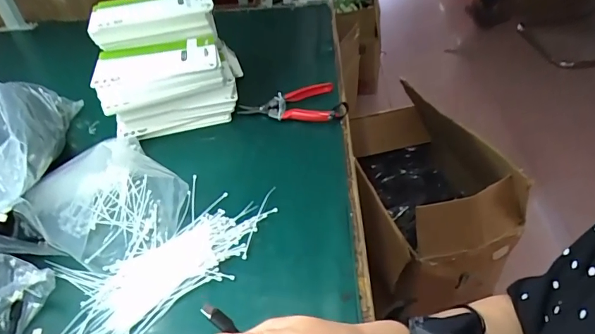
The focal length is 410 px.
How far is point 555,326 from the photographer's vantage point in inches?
11.39

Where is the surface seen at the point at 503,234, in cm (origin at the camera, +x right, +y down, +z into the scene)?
(51.1, 16.9, 103.1)

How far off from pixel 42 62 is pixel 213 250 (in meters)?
0.758

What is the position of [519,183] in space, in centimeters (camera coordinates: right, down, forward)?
(54.2, 4.0, 101.1)

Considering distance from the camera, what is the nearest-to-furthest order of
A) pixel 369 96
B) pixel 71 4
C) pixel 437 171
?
pixel 71 4, pixel 437 171, pixel 369 96

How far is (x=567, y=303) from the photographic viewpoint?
288 mm

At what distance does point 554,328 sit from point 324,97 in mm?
512

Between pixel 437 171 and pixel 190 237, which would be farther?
pixel 437 171

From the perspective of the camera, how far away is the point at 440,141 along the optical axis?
1299 mm

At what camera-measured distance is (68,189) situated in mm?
544

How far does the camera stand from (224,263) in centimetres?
47.9

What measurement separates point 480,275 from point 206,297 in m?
0.889

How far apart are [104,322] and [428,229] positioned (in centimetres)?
75.5

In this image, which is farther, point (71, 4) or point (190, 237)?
point (71, 4)

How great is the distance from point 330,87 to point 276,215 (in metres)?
0.290

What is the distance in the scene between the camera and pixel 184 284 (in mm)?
461

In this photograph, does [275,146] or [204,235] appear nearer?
[204,235]

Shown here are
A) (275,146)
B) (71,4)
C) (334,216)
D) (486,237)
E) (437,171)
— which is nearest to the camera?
(334,216)

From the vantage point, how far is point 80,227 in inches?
20.75

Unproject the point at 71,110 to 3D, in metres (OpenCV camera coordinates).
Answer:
(-0.379, -0.094, 0.696)

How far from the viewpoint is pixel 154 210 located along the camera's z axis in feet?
1.770

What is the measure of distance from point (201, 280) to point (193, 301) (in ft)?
0.076

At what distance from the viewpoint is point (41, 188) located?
0.538 meters
